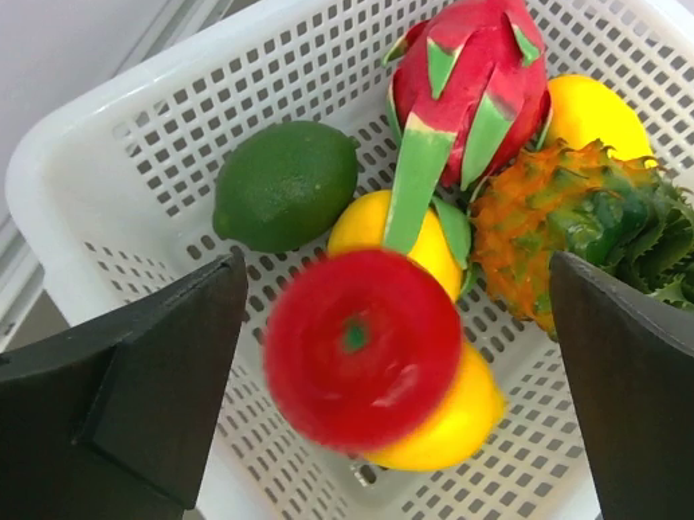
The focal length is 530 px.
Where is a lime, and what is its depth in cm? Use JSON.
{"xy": [285, 184], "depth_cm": 27.3}
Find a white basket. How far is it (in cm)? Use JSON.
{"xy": [130, 137], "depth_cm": 24.7}
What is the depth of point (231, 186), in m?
0.278
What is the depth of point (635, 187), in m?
0.225
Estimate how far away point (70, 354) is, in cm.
7.9
